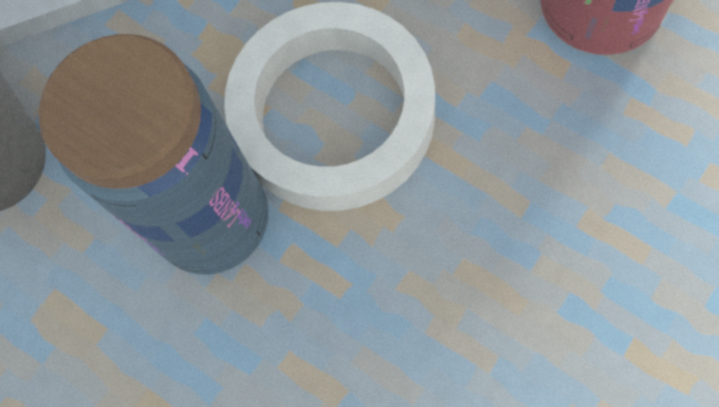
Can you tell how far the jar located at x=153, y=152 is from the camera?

11.9 inches

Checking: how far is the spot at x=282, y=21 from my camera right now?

17.8 inches

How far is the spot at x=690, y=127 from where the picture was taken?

17.5 inches

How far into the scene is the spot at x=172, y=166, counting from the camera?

12.3 inches

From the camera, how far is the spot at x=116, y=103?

12.2 inches

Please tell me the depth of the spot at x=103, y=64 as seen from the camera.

12.4 inches

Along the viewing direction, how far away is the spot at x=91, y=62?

12.4 inches

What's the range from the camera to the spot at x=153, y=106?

12.1 inches

